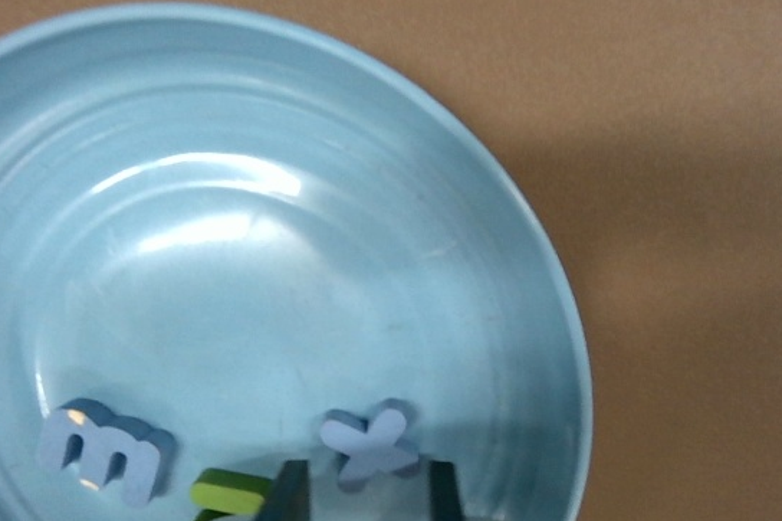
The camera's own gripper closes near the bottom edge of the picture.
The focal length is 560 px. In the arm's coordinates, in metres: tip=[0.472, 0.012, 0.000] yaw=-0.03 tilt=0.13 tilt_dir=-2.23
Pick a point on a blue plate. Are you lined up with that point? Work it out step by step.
Blue plate: pixel (216, 228)
Spot straight below the gripper: (366, 511)
Gap right in the picture ≈ -0.039 m
Gap up in the picture ≈ 0.085 m
Picture right, in the arm's axes = (cos(yaw), sin(yaw)) = (cos(-0.03), sin(-0.03)) = (1.000, -0.030)
Picture up, in the arm's axes = (-sin(yaw), cos(yaw)) = (0.030, 1.000)
Move = gap right × picture right + gap up × picture up = -0.039 × (1.000, -0.030) + 0.085 × (0.030, 1.000) = (-0.036, 0.086) m
Goal = tip + move = (0.472, 0.012) + (-0.036, 0.086) = (0.436, 0.098) m
Distance to move = √((-0.036)² + 0.086²) = 0.093 m
Lined up (within 0.02 m)? 0.093 ≥ 0.02, so no
